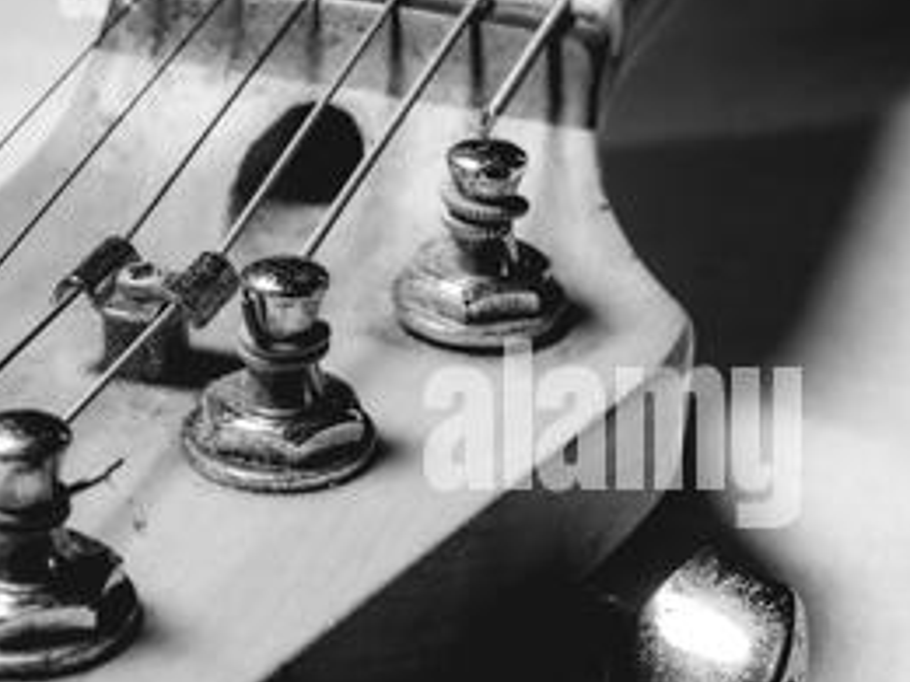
### Which is at less depth: the point at (561, 117) or the tuning peg seen at (26, 568)?
the tuning peg seen at (26, 568)

### What depth would a depth sensor at the camera report for the point at (747, 617)?
approx. 19.8 cm

### Estimate depth: the point at (117, 57).
approx. 26.0 cm

### Tell me how far into the scene the point at (687, 673) sits, measured from the camera.
approx. 19.9 cm

### From the point at (561, 117), how far is the tuning peg seen at (26, 568)?
approx. 9.4 cm

